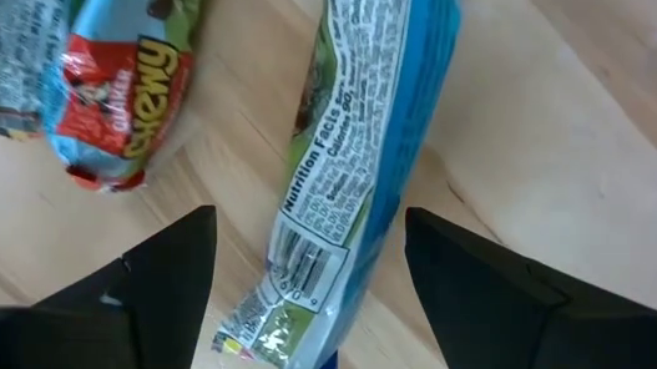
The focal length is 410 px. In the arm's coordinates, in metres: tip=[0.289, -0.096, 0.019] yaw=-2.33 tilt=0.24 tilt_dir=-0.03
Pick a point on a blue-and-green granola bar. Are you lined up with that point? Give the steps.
Blue-and-green granola bar: at (352, 162)
Going straight down, the gripper lands at: (311, 223)
Offset right in the picture ≈ 0.010 m
Offset up in the picture ≈ 0.020 m
Picture right, in the arm's axes = (cos(yaw), sin(yaw)) = (cos(-2.33), sin(-2.33)) = (-0.688, -0.725)
Picture up, in the arm's axes = (-sin(yaw), cos(yaw)) = (0.725, -0.688)
Move = offset right * picture right + offset up * picture up = 0.010 * (-0.688, -0.725) + 0.020 * (0.725, -0.688) = (0.008, -0.021) m
Goal = tip + move = (0.289, -0.096) + (0.008, -0.021) = (0.297, -0.117) m
Length of the move = sqrt(0.008^2 + (-0.021)^2) = 0.022 m
Lined up (within 0.02 m)? 0.022 >= 0.02, so no
